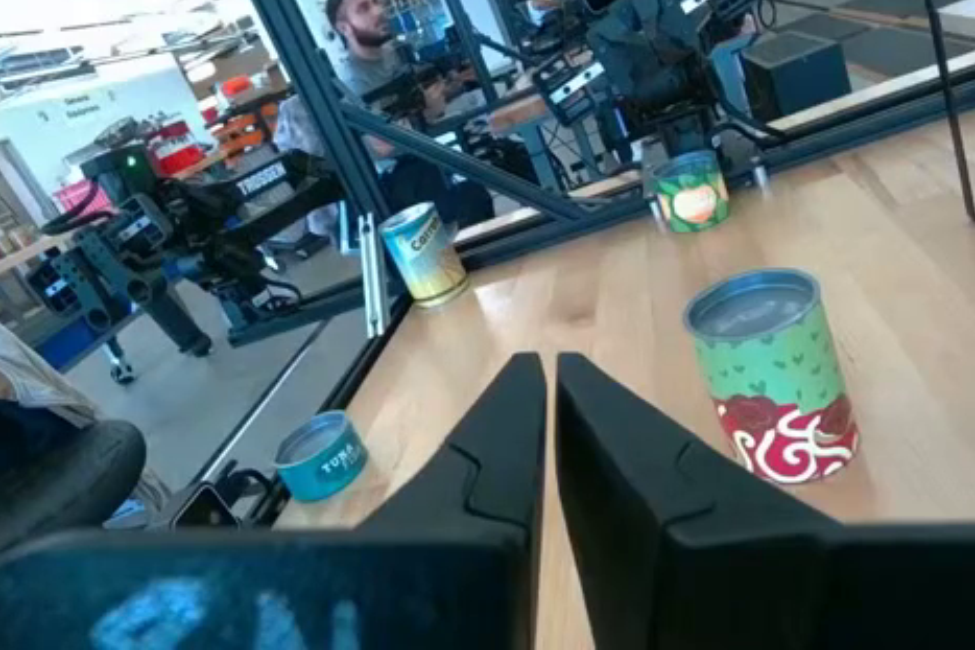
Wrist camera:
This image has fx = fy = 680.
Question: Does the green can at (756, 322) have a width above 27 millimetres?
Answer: yes

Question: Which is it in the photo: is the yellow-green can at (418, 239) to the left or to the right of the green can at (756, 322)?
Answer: left

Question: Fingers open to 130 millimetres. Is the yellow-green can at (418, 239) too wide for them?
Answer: no

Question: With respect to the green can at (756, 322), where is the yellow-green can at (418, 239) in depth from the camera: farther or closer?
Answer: farther

